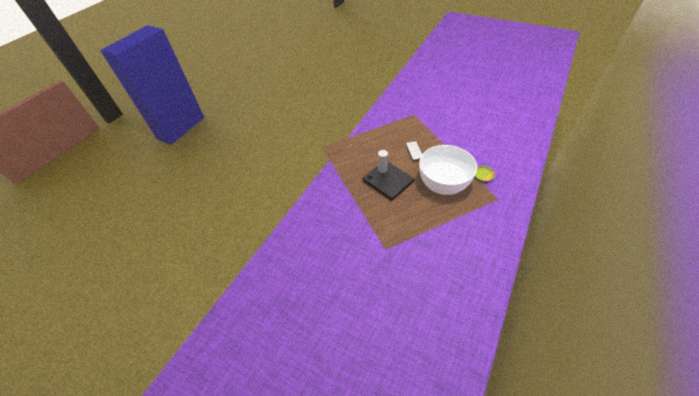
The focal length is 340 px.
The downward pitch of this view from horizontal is 50°.
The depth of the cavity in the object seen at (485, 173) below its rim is 0.007m.
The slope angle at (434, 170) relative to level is 0°.
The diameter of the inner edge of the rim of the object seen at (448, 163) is 0.139m.
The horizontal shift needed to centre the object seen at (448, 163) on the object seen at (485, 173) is 0.105m.
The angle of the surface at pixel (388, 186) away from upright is 90°.
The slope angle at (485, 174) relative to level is 1°.
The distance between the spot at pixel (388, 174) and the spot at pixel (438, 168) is 0.141m.
